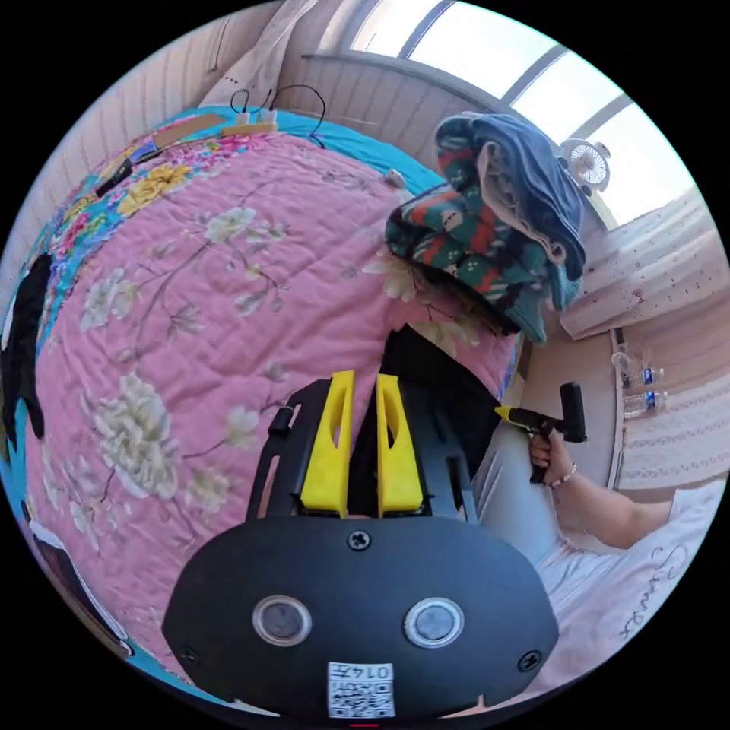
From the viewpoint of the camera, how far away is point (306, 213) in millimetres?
354

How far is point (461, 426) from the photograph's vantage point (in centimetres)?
35.1

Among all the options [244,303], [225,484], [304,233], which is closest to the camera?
[225,484]

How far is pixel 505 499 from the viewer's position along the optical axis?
34.5cm

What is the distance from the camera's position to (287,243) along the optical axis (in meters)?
0.329

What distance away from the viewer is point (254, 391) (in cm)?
26.8

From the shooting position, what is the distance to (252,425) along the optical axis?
25.7 centimetres

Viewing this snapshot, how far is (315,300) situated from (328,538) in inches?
12.72

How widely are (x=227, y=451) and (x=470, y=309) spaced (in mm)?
490

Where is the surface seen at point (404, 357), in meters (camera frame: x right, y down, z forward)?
(0.058, -0.026, 0.342)

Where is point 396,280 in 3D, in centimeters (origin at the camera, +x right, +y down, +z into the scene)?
(5.2, -16.8, 37.0)

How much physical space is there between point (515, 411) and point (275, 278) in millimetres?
488

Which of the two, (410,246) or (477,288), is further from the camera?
(410,246)

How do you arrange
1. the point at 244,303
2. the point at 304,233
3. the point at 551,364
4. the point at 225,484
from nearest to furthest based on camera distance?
1. the point at 225,484
2. the point at 244,303
3. the point at 304,233
4. the point at 551,364

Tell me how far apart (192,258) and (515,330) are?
0.620 m

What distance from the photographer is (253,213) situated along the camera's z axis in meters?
0.316

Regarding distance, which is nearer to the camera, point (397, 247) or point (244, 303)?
point (244, 303)

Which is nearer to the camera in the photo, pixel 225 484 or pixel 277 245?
pixel 225 484

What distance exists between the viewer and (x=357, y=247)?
14.59 inches

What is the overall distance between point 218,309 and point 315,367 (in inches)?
7.12

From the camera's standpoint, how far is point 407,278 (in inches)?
14.95

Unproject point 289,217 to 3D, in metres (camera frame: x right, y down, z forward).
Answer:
(-0.155, -0.307, 0.340)

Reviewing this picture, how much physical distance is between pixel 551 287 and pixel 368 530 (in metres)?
0.418
